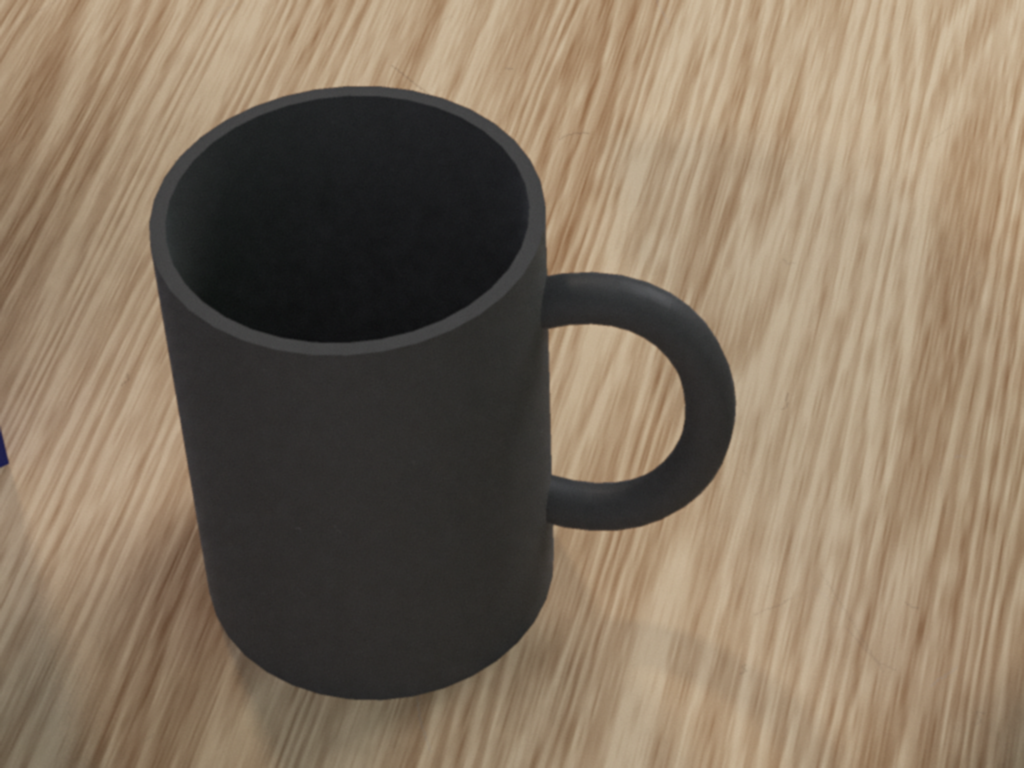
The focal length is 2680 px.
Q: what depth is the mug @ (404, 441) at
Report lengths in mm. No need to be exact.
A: 488 millimetres
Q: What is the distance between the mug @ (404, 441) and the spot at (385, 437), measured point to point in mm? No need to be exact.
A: 4 millimetres
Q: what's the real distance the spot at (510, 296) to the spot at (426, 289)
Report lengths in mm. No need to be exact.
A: 74 millimetres
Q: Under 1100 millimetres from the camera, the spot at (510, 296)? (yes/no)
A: yes
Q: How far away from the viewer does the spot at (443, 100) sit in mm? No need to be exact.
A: 517 millimetres
